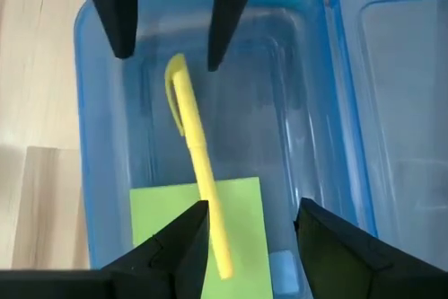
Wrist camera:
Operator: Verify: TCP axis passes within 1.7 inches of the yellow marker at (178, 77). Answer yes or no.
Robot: no
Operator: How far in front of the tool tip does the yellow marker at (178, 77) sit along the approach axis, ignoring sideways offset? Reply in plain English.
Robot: In the gripper's forward direction, the gap from the tips to the yellow marker at (178, 77) measures 3.4 inches.
